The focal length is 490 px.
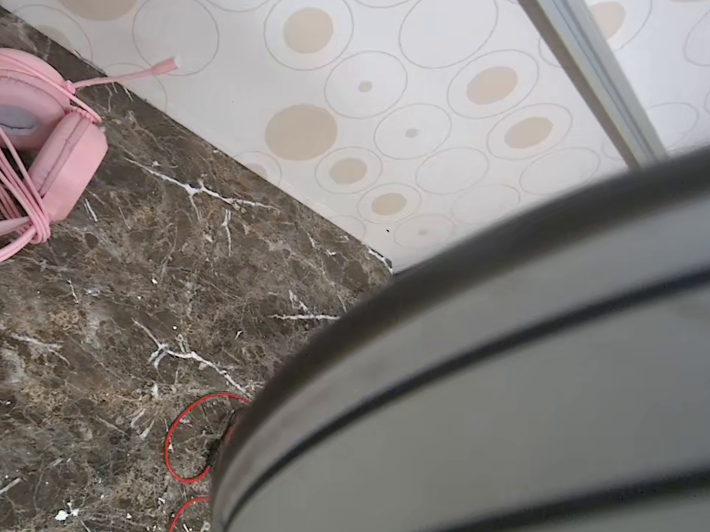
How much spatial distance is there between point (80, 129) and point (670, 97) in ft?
2.382

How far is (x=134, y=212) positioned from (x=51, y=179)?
6.26 inches

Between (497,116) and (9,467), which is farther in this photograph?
(497,116)

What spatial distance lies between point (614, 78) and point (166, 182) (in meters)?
0.545

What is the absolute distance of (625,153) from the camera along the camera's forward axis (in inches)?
32.67

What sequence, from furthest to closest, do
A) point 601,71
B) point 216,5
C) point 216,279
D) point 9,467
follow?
1. point 601,71
2. point 216,279
3. point 216,5
4. point 9,467

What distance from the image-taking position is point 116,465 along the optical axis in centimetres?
43.3

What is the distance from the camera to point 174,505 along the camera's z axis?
47.3cm

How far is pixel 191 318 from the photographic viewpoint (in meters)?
0.572

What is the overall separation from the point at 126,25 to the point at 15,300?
1.090 ft

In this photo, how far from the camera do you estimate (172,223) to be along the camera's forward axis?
0.595m

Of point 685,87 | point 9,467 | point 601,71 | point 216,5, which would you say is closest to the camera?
point 9,467

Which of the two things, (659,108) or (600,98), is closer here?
(600,98)

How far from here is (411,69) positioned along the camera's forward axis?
2.186ft

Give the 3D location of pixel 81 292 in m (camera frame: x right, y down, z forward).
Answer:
(-0.283, 0.025, 0.459)

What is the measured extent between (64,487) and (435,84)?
0.617 meters

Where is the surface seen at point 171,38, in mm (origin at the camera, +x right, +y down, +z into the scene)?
(-223, -258, 571)

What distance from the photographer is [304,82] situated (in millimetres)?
659

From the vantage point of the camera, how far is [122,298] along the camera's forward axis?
49.9 cm

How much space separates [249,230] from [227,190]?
6.3 centimetres

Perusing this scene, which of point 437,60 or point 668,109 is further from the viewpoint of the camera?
point 668,109

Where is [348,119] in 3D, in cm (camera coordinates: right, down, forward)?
(-1.8, -19.2, 72.5)

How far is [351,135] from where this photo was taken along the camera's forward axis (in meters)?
0.752
